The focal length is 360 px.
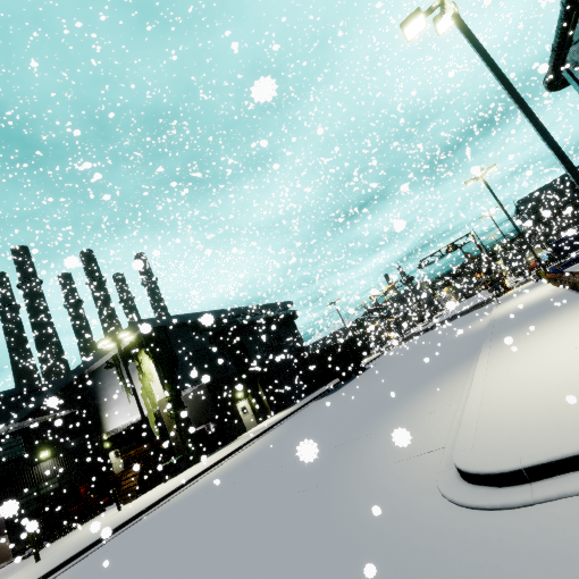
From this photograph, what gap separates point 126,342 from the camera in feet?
89.7

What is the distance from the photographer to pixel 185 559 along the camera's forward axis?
8457mm

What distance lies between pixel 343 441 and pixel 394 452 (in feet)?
12.5

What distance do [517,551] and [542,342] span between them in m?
8.88

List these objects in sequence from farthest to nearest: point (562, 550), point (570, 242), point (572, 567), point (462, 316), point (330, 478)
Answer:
point (462, 316) > point (570, 242) > point (330, 478) > point (562, 550) > point (572, 567)

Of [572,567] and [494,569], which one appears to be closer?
[572,567]

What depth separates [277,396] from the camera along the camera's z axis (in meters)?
35.7

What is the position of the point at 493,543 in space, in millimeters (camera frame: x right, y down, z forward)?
(2233, 2780, 4043)

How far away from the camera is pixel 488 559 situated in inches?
151

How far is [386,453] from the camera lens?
8.77 metres

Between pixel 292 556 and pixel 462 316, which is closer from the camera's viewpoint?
pixel 292 556

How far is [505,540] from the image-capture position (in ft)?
13.0

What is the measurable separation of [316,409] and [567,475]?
21.3 metres

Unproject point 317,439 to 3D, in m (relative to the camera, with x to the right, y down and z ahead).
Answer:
(1.09, 5.91, 14.45)

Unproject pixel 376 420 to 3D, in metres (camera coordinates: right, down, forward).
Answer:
(3.01, 4.55, 12.73)

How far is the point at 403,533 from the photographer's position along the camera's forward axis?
201 inches

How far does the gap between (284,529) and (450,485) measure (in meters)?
3.53

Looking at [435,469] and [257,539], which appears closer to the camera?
[435,469]

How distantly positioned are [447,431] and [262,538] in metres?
4.50

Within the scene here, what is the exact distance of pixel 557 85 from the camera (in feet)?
90.2

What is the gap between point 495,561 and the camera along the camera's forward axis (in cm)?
376

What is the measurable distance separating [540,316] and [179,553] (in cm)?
1586

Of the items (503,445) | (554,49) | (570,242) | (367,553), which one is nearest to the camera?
(367,553)
